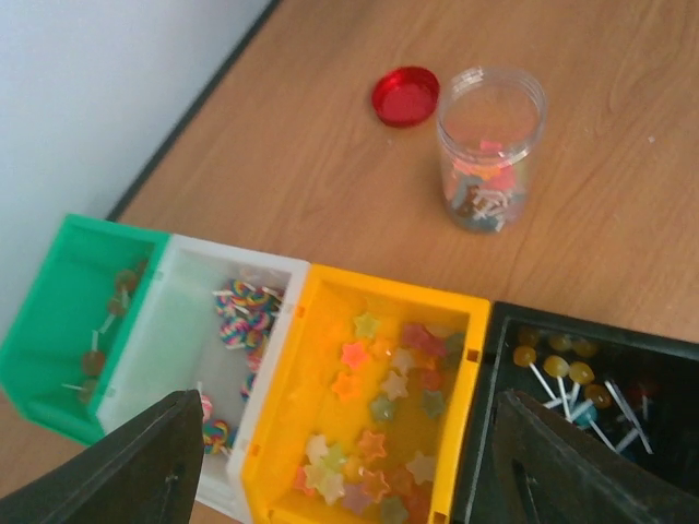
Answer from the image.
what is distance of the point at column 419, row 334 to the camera 0.325 m.
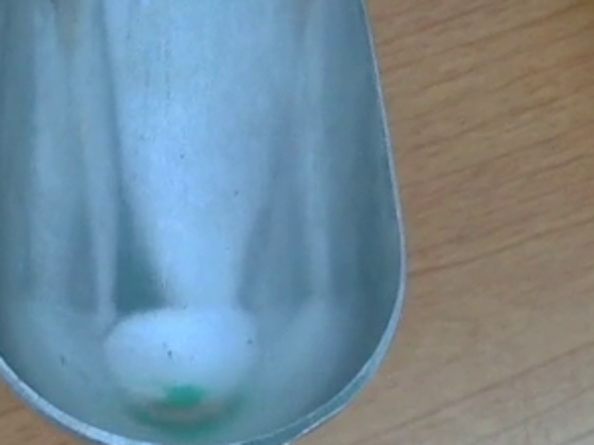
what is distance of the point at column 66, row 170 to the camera 0.111 m.
